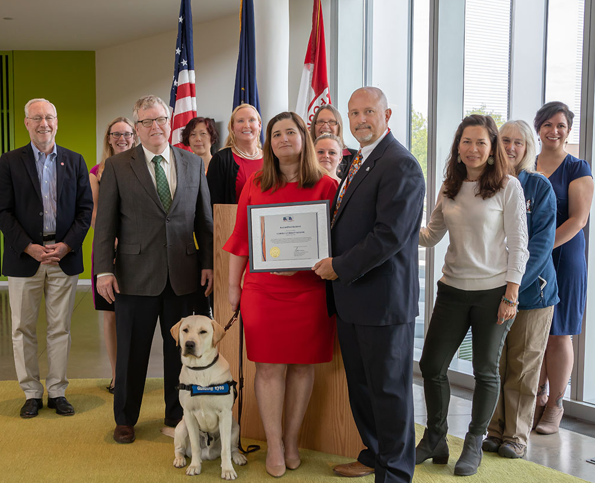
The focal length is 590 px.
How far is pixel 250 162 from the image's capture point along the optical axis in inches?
134

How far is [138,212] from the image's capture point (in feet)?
9.86

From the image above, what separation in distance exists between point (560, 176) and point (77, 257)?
2.94 metres

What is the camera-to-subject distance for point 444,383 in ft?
9.30

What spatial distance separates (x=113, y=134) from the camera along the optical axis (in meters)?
3.96

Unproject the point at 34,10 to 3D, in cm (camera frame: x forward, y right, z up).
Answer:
(725, -326, 286)

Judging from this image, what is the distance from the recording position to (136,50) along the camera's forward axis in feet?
28.6

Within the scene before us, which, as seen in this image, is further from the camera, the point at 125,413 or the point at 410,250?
the point at 125,413

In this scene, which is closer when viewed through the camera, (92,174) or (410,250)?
(410,250)

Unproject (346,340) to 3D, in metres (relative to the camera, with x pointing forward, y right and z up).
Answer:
(2.58, 0.21, -0.44)

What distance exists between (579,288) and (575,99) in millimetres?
1271

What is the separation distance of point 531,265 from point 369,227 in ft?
3.30

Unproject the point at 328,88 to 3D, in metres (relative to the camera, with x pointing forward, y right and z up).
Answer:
(5.45, 0.29, 1.42)

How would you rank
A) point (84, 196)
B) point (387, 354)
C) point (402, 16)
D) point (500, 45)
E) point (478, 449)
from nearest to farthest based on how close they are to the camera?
1. point (387, 354)
2. point (478, 449)
3. point (84, 196)
4. point (500, 45)
5. point (402, 16)

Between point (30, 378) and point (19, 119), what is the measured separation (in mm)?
6931

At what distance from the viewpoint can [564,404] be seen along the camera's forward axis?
374 centimetres

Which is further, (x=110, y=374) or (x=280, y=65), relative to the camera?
(x=280, y=65)

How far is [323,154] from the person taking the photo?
319 centimetres

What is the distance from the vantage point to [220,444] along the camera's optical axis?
2939 mm

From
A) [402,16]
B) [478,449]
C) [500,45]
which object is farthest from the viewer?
[402,16]

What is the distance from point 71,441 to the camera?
3152 millimetres

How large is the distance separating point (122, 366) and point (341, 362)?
45.6 inches

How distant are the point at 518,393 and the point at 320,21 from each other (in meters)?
3.82
